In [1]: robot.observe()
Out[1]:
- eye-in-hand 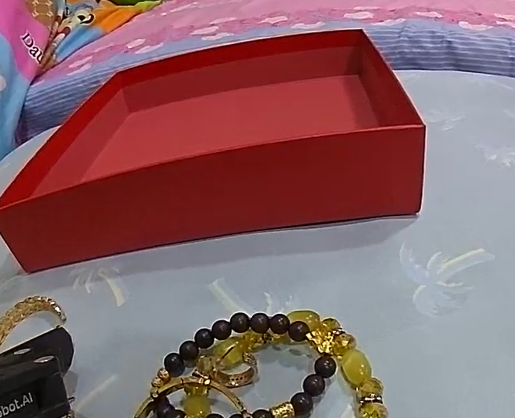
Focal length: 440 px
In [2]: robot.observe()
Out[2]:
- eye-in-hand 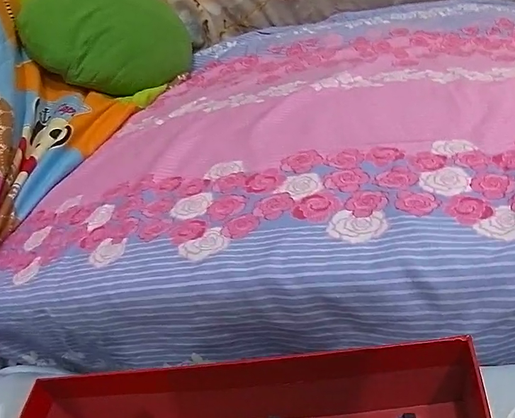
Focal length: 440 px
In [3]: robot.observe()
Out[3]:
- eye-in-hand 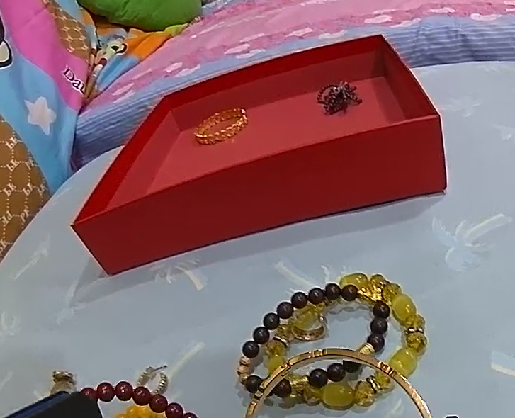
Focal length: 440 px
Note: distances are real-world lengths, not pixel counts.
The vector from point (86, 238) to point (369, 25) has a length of 427 mm.
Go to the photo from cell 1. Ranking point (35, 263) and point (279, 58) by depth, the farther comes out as point (279, 58).
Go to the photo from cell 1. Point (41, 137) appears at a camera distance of 488 mm.
